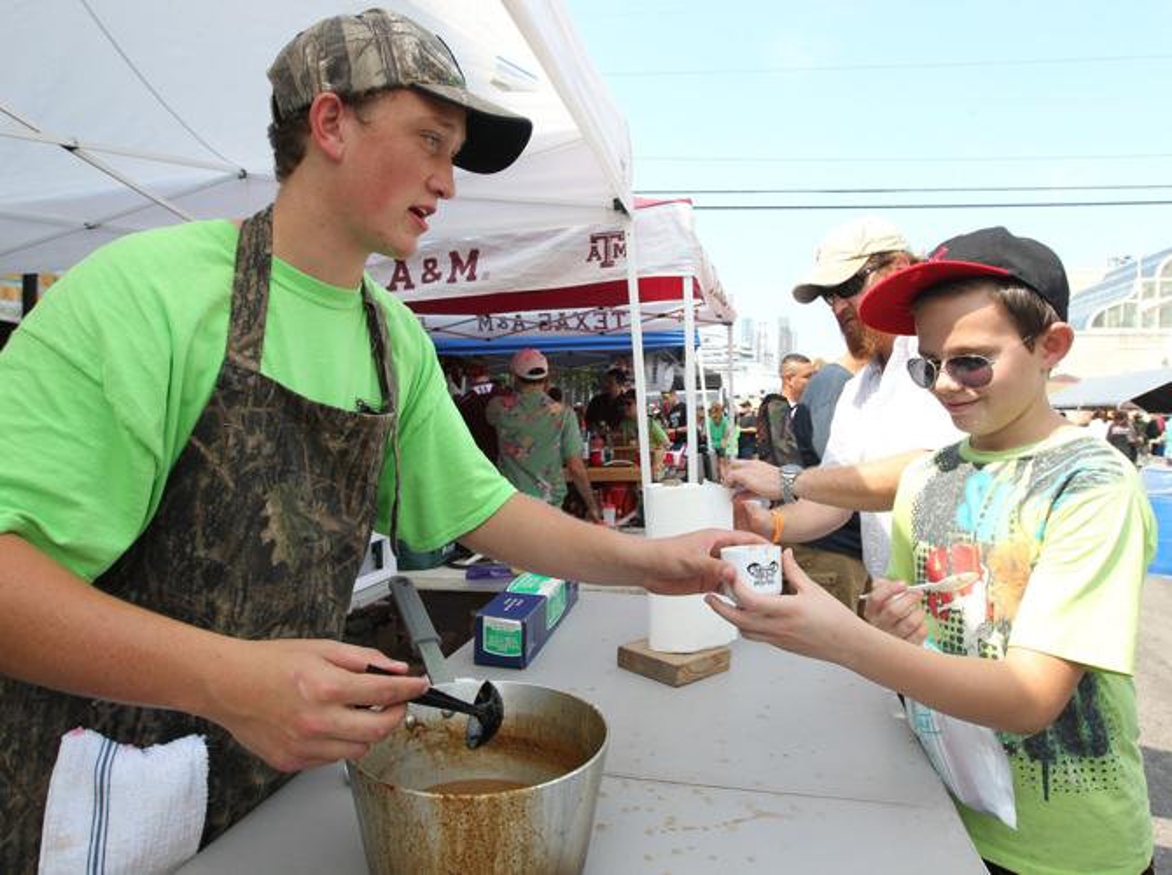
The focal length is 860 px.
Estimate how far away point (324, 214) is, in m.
0.85
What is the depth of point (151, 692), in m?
0.60
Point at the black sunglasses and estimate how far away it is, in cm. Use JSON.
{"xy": [955, 370], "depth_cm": 94.1}
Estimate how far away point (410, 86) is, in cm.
83.9
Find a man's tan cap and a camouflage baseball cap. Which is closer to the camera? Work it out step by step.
Man's tan cap: at (849, 254), depth: about 160.5 cm
Camouflage baseball cap: at (394, 65), depth: about 83.1 cm
Depths: 83.1 < 160.5
Closer to the camera: camouflage baseball cap
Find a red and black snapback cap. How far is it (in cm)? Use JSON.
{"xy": [964, 266], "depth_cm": 93.7}
